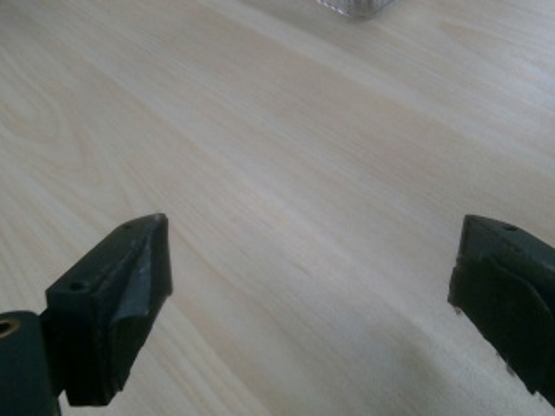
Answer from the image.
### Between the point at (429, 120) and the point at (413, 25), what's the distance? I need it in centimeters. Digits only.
7.2

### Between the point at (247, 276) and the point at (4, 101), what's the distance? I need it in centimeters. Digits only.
19.2

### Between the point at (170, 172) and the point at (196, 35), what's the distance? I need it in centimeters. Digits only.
10.4

